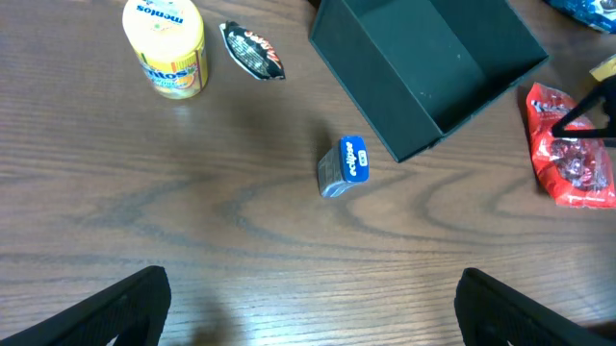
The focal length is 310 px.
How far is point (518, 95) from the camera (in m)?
0.431
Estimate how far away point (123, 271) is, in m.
0.263
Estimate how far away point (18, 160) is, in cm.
26.2
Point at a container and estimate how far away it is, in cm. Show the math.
Location: (164, 23)
Edges: (135, 51), (204, 45)
Size in pixels = √((204 − 135)² + (51 − 45)²) = 69 px
Physical size ≈ 5.1 cm
Distance = focal length × physical size ÷ size in pixels = 310 × 5.1 ÷ 69 = 22.9 cm
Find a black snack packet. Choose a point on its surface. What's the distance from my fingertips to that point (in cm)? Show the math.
Where the fingertips would meet: pixel (307, 283), depth ≈ 9.5 cm
Black snack packet: pixel (248, 47), depth ≈ 32.4 cm
Forward = object depth − fingertip depth = 32.4 − 9.5 = 22.9 cm
Right of the fingertips ≈ -6.3 cm
Down from the fingertips ≈ -16.5 cm
Straight-line distance = √(forward² + right² + down²) = √(22.9² + (-6.3)² + (-16.5)²) = 28.9 cm
